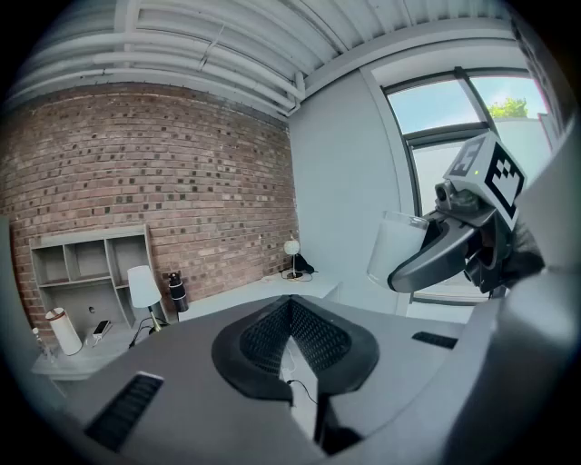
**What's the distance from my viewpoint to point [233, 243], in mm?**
about 1048 mm

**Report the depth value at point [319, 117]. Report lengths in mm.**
about 1201 mm

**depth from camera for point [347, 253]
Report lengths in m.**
about 1.168 m

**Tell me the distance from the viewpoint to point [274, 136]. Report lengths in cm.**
about 134.6 cm

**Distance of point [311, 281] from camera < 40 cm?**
no

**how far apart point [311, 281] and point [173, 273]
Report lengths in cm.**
about 102.0 cm

